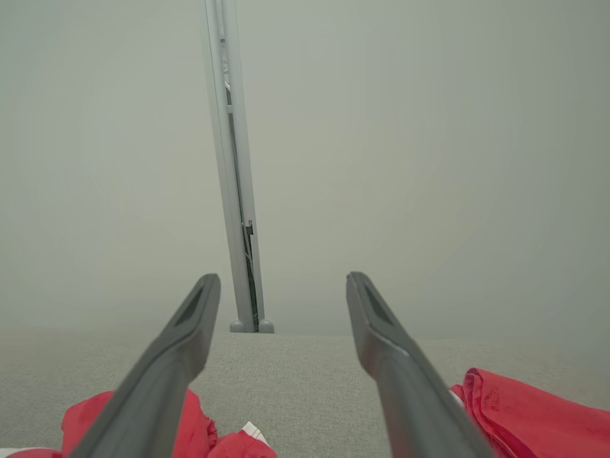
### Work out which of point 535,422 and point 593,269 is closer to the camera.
Point 535,422

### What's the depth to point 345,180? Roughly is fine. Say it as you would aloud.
Sixty-six centimetres

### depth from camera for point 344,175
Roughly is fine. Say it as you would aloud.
Sixty-six centimetres

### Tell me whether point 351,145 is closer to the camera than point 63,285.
Yes

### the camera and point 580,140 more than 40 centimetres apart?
Yes

